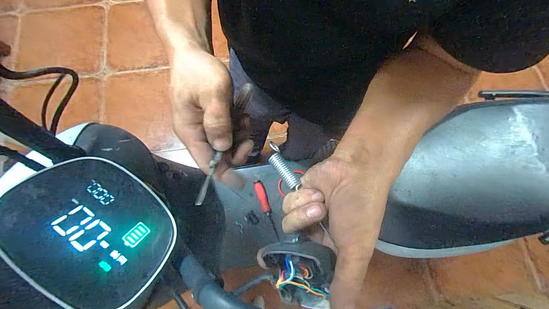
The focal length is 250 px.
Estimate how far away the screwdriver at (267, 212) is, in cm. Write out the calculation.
Opposite edges: (256, 180), (278, 240)
Physical size parallel to the image plane ~ 21.9 cm
Size in pixels = sqrt((278 - 256)**2 + (240 - 180)**2) = 64 px
Depth = focal length * physical size / size in pixels = 250 * 21.9 / 64 = 85.5 cm
